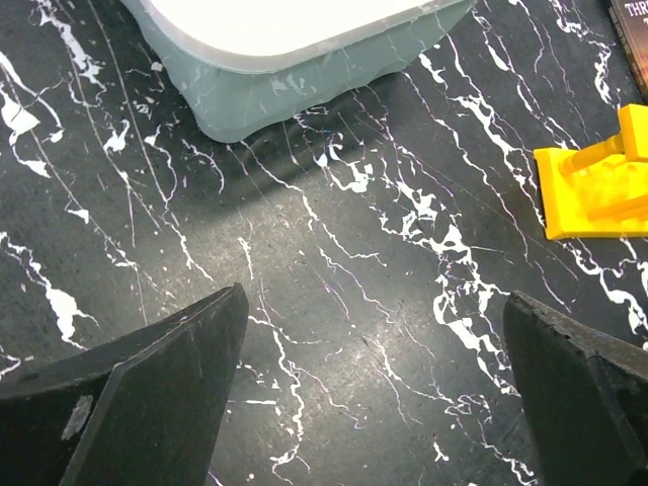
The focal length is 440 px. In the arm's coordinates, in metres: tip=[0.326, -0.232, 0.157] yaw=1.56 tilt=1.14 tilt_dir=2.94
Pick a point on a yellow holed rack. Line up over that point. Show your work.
Yellow holed rack: pixel (632, 186)
Going straight down, the gripper lands at: (288, 321)
Error right in the image ≈ 0.270 m
Error up in the image ≈ 0.114 m
Image right, in the arm's axes = (cos(yaw), sin(yaw)) = (cos(1.56), sin(1.56)) = (0.011, 1.000)
Image up, in the arm's axes = (-sin(yaw), cos(yaw)) = (-1.000, 0.011)
Move = error right · image right + error up · image up = 0.270 · (0.011, 1.000) + 0.114 · (-1.000, 0.011) = (-0.111, 0.271) m
Target = tip + move = (0.326, -0.232) + (-0.111, 0.271) = (0.215, 0.039) m
Length of the move = √((-0.111)² + 0.271²) = 0.293 m
Lined up to begin with (within 0.02 m)? 0.293 ≥ 0.02, so no
